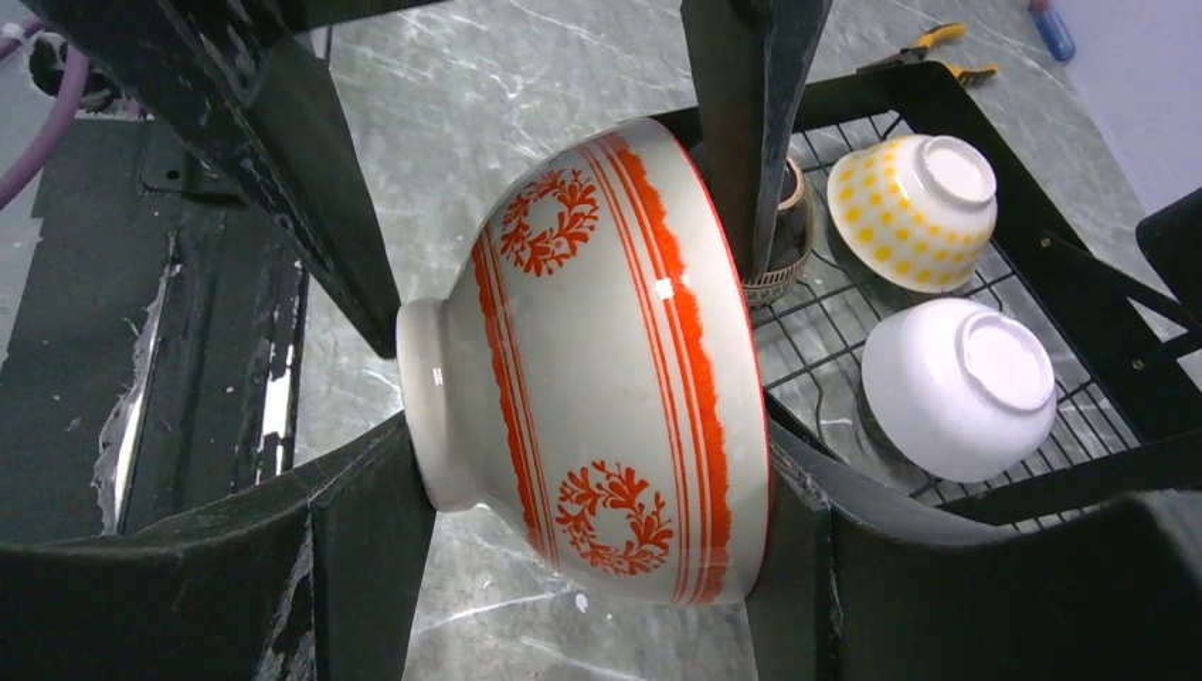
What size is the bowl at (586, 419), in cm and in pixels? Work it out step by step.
Physical size ≈ 8.7 cm
Opposite edges: (540, 164), (620, 594)
Size in pixels = √((620 − 540)² + (594 − 164)²) = 437 px
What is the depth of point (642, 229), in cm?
10.3
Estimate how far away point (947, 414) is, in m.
0.33
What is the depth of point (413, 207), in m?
0.37
